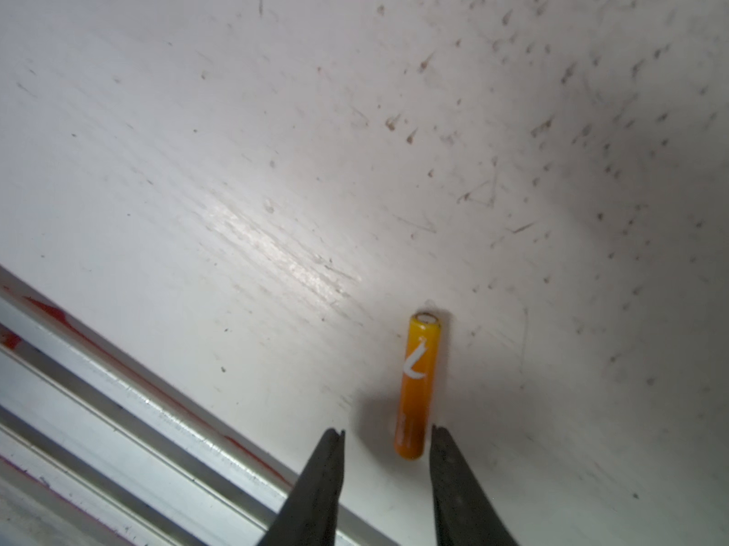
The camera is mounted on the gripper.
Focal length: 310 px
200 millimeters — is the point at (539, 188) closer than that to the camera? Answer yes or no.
Yes
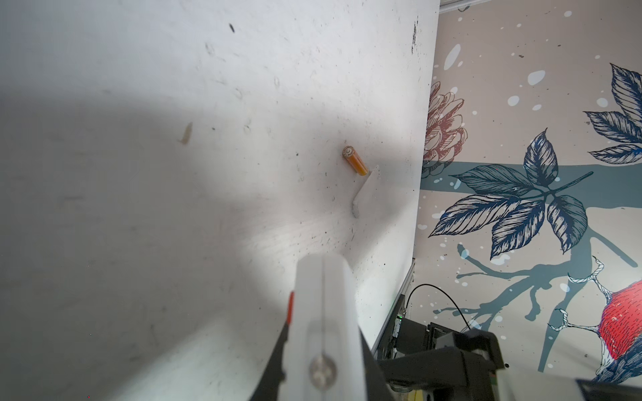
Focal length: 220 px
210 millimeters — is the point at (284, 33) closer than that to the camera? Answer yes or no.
Yes
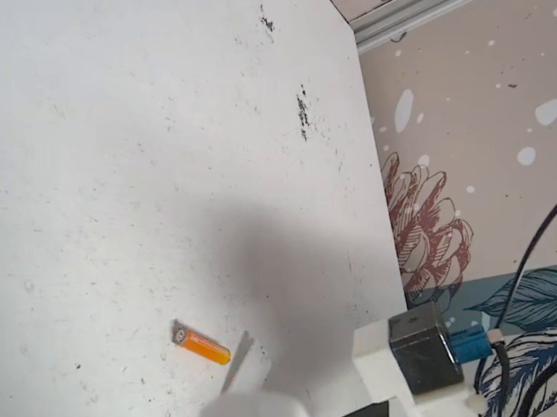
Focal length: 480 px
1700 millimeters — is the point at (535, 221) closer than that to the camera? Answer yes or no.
Yes
